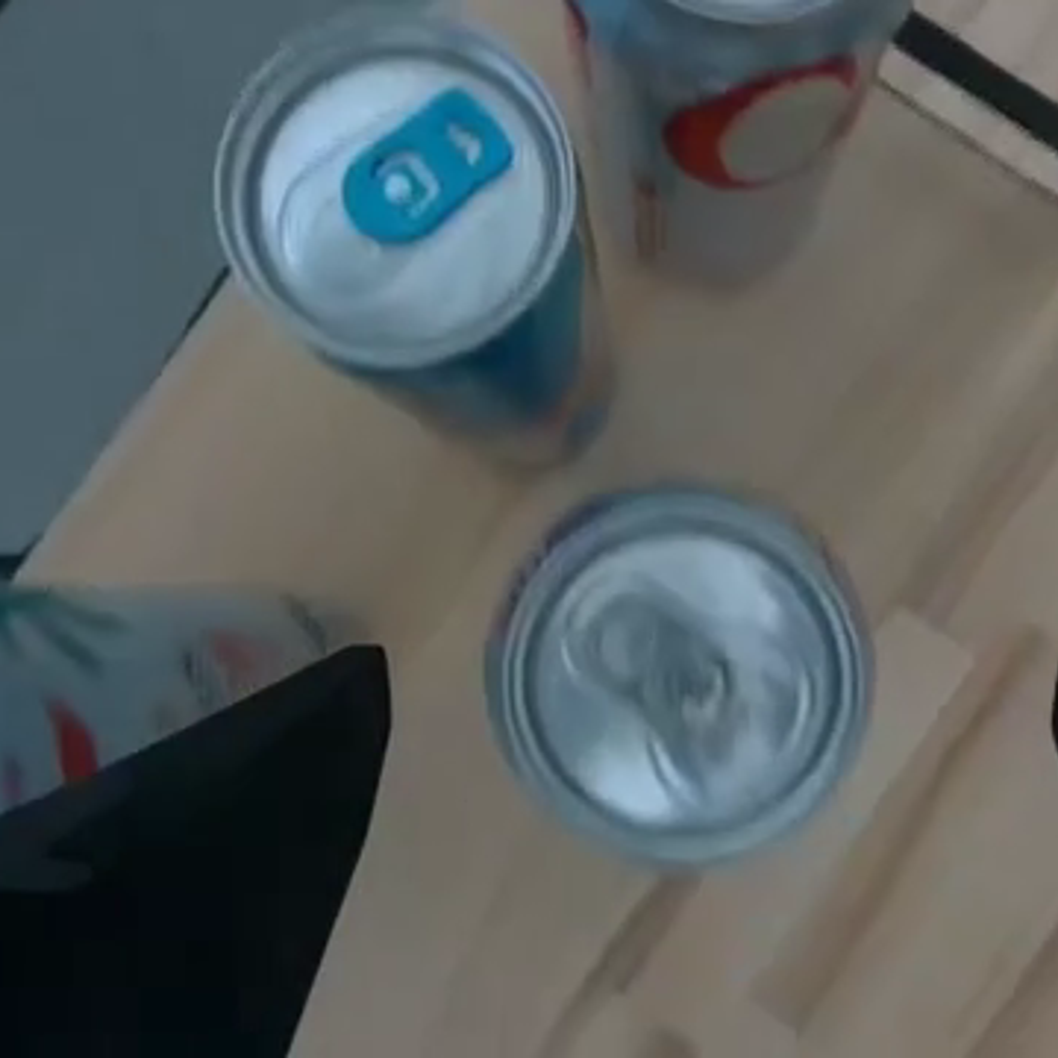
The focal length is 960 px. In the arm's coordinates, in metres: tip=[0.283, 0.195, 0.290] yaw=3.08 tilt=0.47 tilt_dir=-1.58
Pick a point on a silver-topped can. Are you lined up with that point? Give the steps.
Silver-topped can: pixel (677, 668)
Spot straight below the gripper: (735, 693)
Offset right in the image: about -0.008 m
Offset up in the image: about 0.003 m
Image right, in the arm's axes = (cos(yaw), sin(yaw)) = (cos(3.08), sin(3.08)) = (-0.998, 0.062)
Image up, in the arm's axes = (-sin(yaw), cos(yaw)) = (-0.062, -0.998)
Move = offset right * image right + offset up * image up = -0.008 * (-0.998, 0.062) + 0.003 * (-0.062, -0.998) = (0.008, -0.003) m
New position = tip + move = (0.283, 0.195) + (0.008, -0.003) = (0.291, 0.192) m
Length of the move = sqrt(0.008^2 + (-0.003)^2) = 0.009 m
Lined up (within 0.02 m)? 0.009 < 0.02, so yes
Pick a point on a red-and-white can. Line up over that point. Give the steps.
Red-and-white can: pixel (730, 119)
Spot straight below the gripper: (735, 693)
Offset right in the image: about 0.001 m
Offset up in the image: about 0.100 m
Image right, in the arm's axes = (cos(yaw), sin(yaw)) = (cos(3.08), sin(3.08)) = (-0.998, 0.062)
Image up, in the arm's axes = (-sin(yaw), cos(yaw)) = (-0.062, -0.998)
Move = offset right * image right + offset up * image up = 0.001 * (-0.998, 0.062) + 0.100 * (-0.062, -0.998) = (-0.007, -0.100) m
New position = tip + move = (0.283, 0.195) + (-0.007, -0.100) = (0.276, 0.095) m
Length of the move = sqrt((-0.007)^2 + (-0.100)^2) = 0.100 m
Already lined up (within 0.02 m)? 0.100 >= 0.02, so no
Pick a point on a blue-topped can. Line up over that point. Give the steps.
Blue-topped can: pixel (398, 189)
Spot straight below the gripper: (735, 693)
Offset right in the image: about -0.047 m
Offset up in the image: about 0.071 m
Image right, in the arm's axes = (cos(yaw), sin(yaw)) = (cos(3.08), sin(3.08)) = (-0.998, 0.062)
Image up, in the arm's axes = (-sin(yaw), cos(yaw)) = (-0.062, -0.998)
Move = offset right * image right + offset up * image up = -0.047 * (-0.998, 0.062) + 0.071 * (-0.062, -0.998) = (0.043, -0.074) m
New position = tip + move = (0.283, 0.195) + (0.043, -0.074) = (0.326, 0.121) m
Length of the move = sqrt(0.043^2 + (-0.074)^2) = 0.086 m
Already lined up (within 0.02 m)? 0.086 >= 0.02, so no
